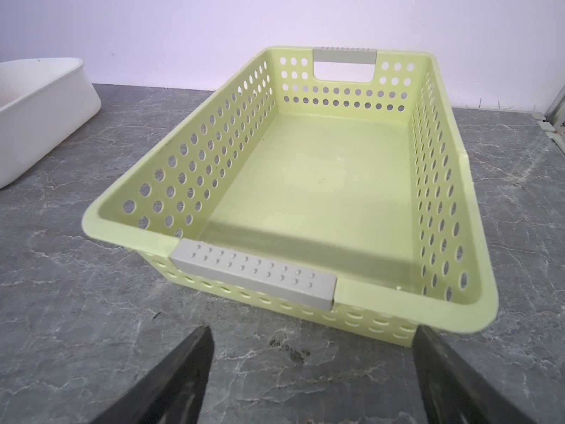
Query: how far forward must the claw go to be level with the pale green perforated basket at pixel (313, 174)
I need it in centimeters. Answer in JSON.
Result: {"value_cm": 19.0}
